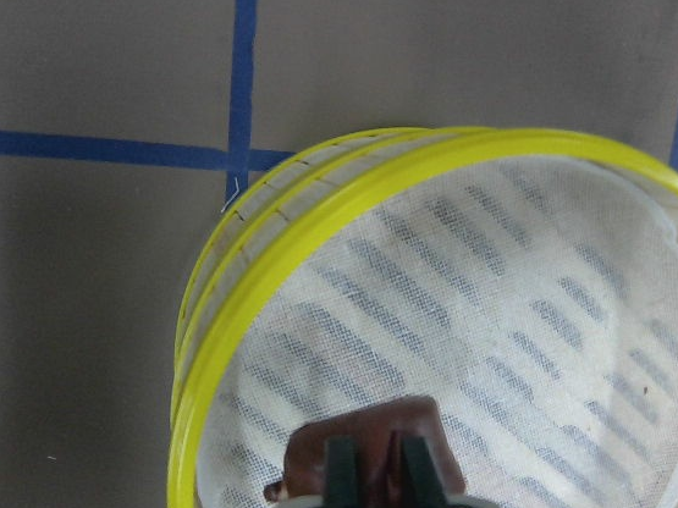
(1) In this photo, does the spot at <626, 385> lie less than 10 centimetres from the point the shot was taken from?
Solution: no
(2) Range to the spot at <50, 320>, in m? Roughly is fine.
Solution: Approximately 0.26 metres.
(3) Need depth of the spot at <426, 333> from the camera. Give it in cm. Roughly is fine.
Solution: That's 21 centimetres.
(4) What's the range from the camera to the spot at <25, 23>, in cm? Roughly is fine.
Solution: Maybe 23 centimetres.
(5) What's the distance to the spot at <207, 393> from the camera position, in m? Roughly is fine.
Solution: About 0.15 metres.
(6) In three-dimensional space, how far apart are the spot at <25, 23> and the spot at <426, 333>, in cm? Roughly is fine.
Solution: I get 20 centimetres.
